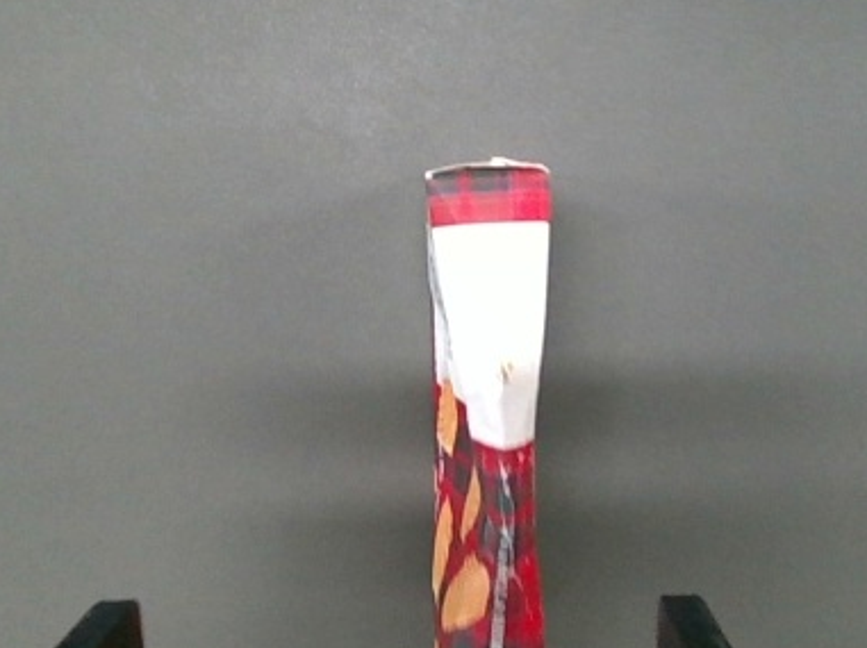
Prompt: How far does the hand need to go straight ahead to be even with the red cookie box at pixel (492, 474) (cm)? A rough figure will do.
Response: roughly 14 cm

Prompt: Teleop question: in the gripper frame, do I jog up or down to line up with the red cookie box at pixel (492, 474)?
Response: down

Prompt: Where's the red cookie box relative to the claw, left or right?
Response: right

